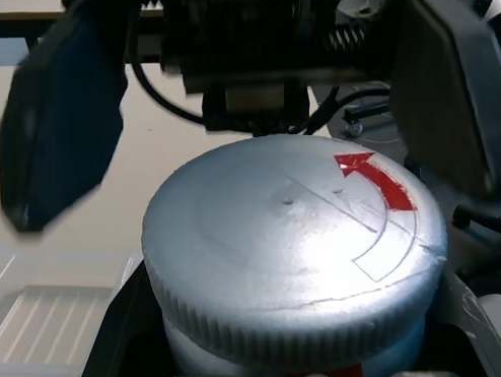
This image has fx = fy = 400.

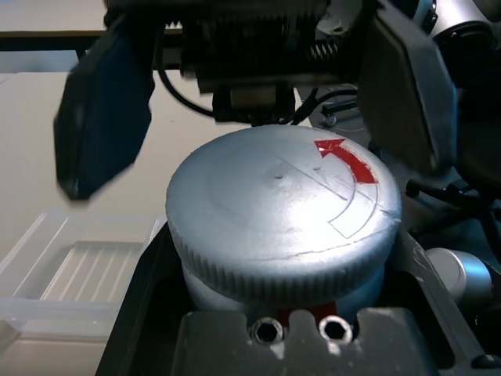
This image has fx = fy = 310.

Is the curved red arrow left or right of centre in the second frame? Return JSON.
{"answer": "right"}
